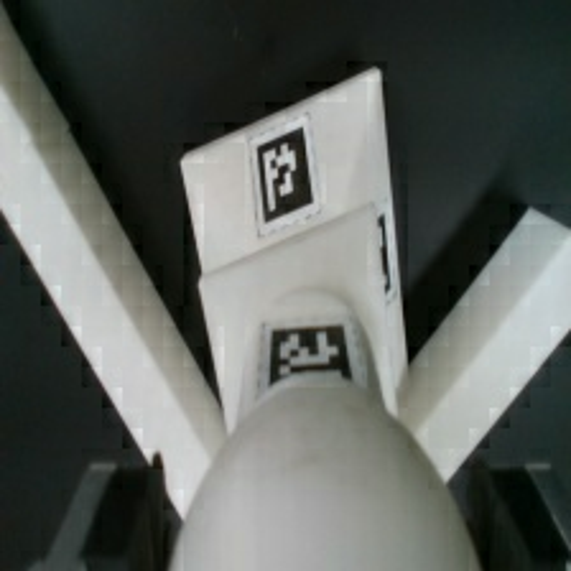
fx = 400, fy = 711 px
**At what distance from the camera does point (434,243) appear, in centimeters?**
19.7

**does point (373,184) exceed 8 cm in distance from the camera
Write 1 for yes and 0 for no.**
1

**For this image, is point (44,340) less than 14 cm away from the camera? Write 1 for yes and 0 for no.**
0

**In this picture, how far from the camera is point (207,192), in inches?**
6.5

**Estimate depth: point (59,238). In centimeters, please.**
15.8

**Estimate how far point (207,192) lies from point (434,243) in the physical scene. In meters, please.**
0.110

